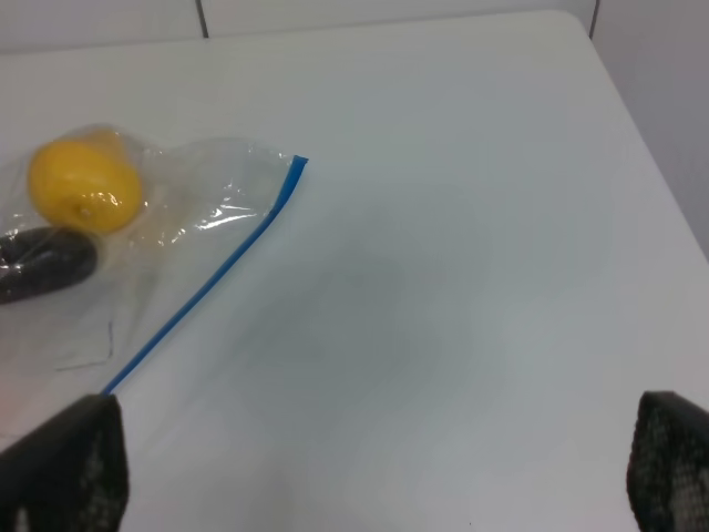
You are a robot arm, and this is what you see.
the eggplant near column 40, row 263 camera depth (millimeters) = 497
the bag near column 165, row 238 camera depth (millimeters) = 521
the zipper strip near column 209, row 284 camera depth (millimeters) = 486
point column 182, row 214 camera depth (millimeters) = 539
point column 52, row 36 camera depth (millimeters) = 718
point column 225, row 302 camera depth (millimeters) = 476
